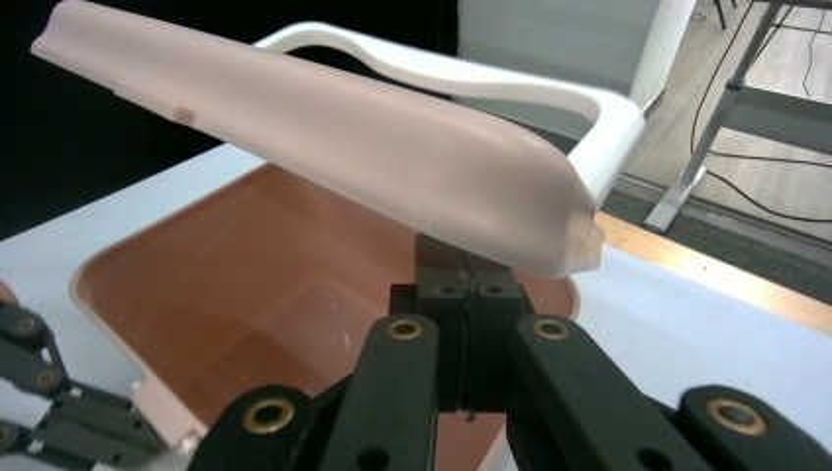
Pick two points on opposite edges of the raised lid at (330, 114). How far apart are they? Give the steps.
Physical size: about 2.4 cm
Endpoints: (305, 177), (347, 73)
Size in pixels = sqrt((347 - 305)^2 + (177 - 73)^2) = 112 px
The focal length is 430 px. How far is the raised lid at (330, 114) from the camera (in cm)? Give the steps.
Distance = focal length * physical size / size in pixels = 430 * 2.4 / 112 = 9.2 cm
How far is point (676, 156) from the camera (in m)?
1.743
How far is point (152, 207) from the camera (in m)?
0.458
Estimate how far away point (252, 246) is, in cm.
30.4
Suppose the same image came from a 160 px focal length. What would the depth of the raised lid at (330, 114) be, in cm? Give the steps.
Distance = focal length * physical size / size in pixels = 160 * 2.4 / 112 = 3.4 cm
